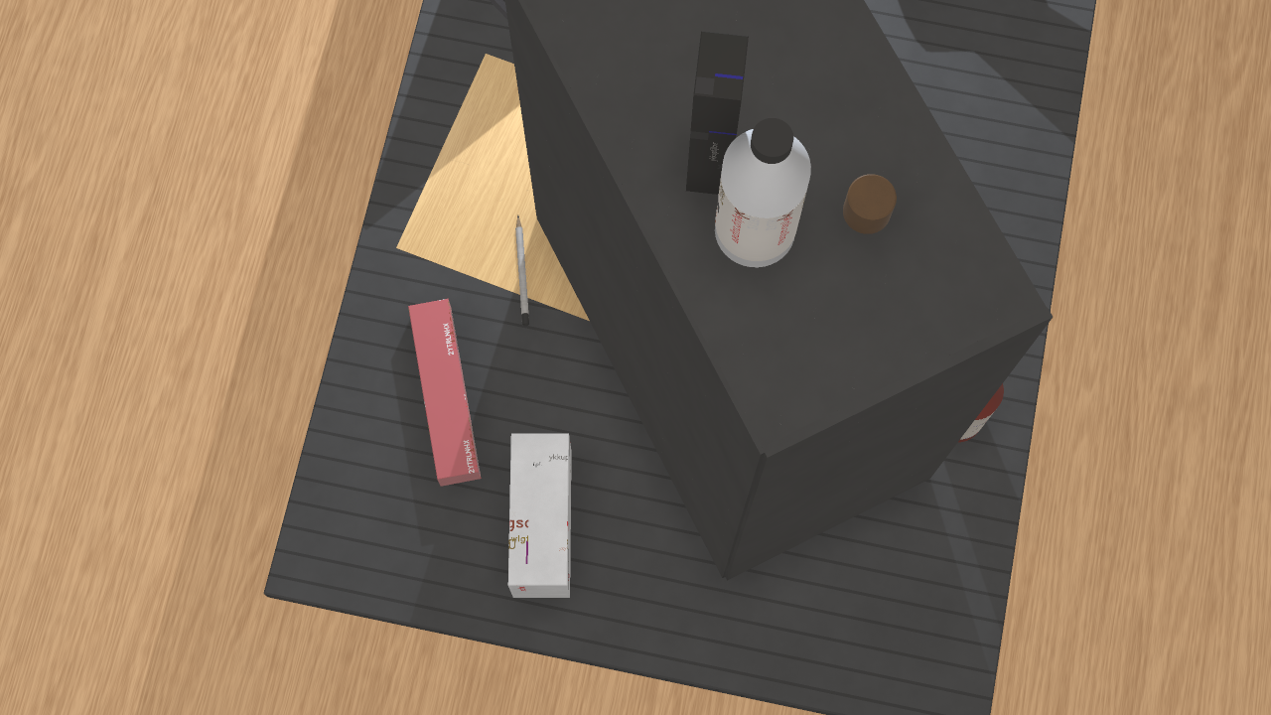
Q1. Which would the camera see as farther away: the pen at 521,273 or the spot at 341,287?
1. the spot at 341,287 2. the pen at 521,273
A1. 1

Q2. What is the distance between the camera and the box at 444,392?
1. 6.61 m 2. 1.97 m 3. 3.61 m
A2. 2

Q3. Depth of the spot at 544,507 from the viewer?
1. 1.88 m 2. 3.44 m
A3. 1

Q4. Has the spot at 35,13 got more than 5 m of space between it and the camera?
1. No 2. Yes
A4. 1

Q5. Which has more distance from the camera: the spot at 1257,368 or the spot at 872,0?
1. the spot at 872,0 2. the spot at 1257,368
A5. 2

Q6. What's the camera's distance to the spot at 310,648?
1. 0.53 m 2. 2.69 m 3. 1.57 m 4. 0.91 m
A6. 2

